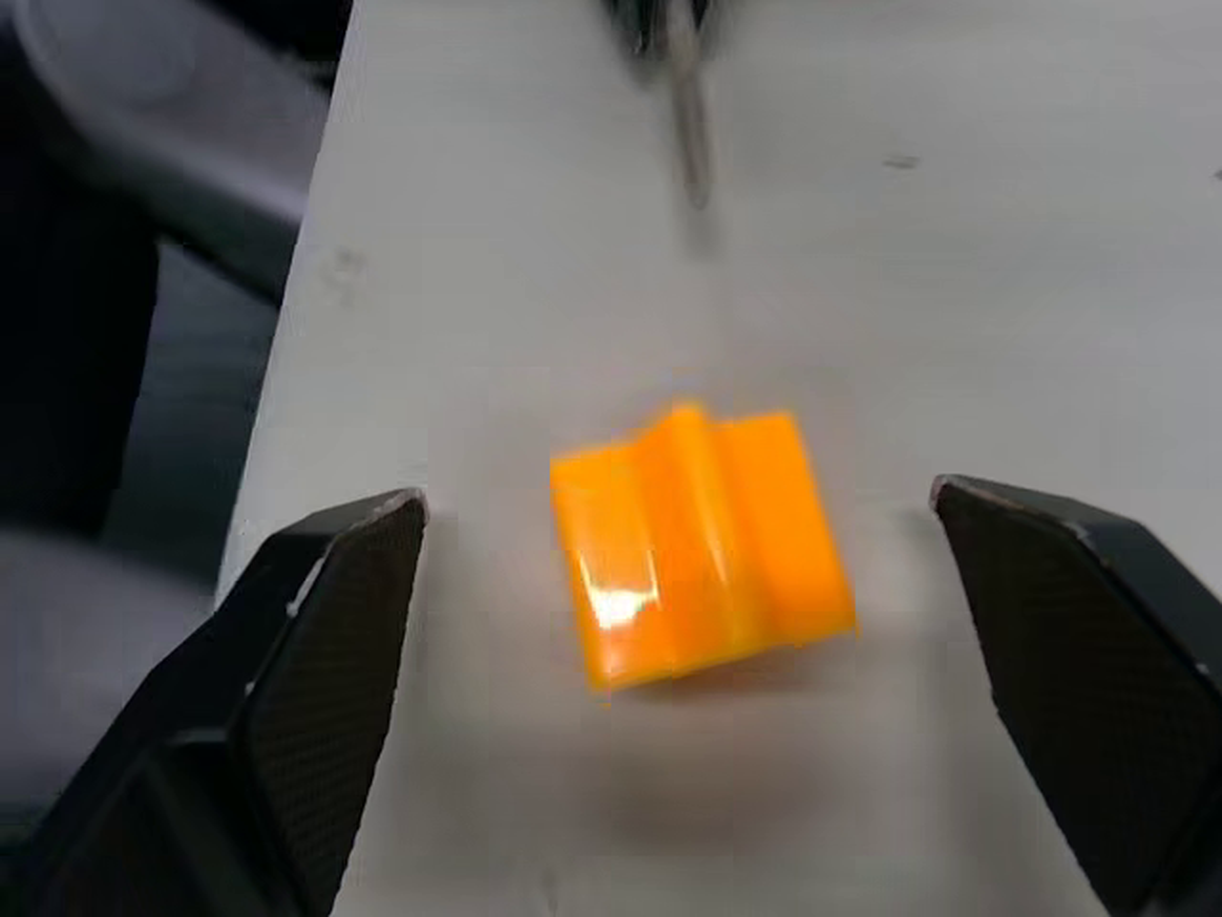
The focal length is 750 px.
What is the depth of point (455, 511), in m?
0.108
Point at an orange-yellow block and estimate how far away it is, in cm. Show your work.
Pixel: (697, 545)
Endpoints: (569, 567), (820, 503)
Span in pixels = √((820 − 569)² + (567 − 503)²) = 259 px
True span ≈ 3.1 cm
Distance from the camera = focal length × true span ÷ span in pixels = 750 × 3.1 ÷ 259 = 9.0 cm
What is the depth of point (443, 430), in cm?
11.3
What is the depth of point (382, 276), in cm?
12.3
